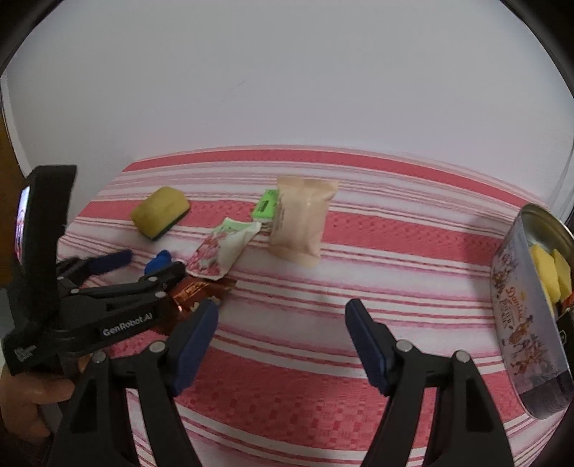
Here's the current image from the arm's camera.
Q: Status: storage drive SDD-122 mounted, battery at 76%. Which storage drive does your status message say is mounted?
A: Drive SDD-122
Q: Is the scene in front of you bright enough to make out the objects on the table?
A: Yes, the scene is brightly and evenly lit, so the objects are easy to make out.
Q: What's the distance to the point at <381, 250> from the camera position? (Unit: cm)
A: 20
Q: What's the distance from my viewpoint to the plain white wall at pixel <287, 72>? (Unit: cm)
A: 29
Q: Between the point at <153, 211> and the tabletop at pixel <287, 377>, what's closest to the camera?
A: tabletop at pixel <287, 377>
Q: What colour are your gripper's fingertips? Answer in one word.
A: Black
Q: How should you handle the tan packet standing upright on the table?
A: Grip it gently by its sides so you don't crush it or whatever is inside.
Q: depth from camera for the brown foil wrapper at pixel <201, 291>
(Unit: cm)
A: 16
